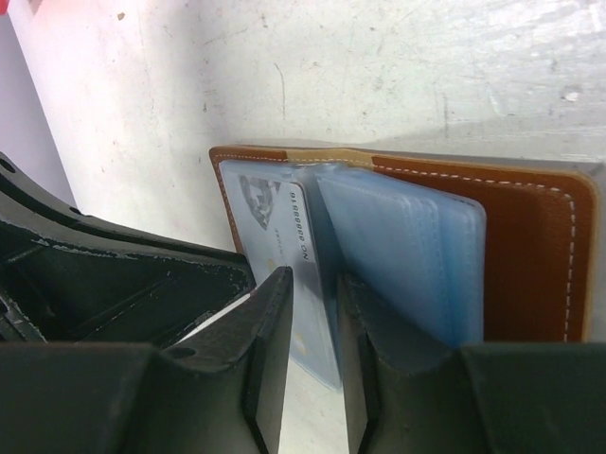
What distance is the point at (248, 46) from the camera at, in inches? 6.2 inches
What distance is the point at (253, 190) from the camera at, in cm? 16.1 centimeters
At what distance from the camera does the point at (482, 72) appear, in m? 0.091 meters
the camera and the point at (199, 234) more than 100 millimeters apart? yes
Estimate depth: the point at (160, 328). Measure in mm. 179 millimeters
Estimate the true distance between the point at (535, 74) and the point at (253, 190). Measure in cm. 10.5 centimeters
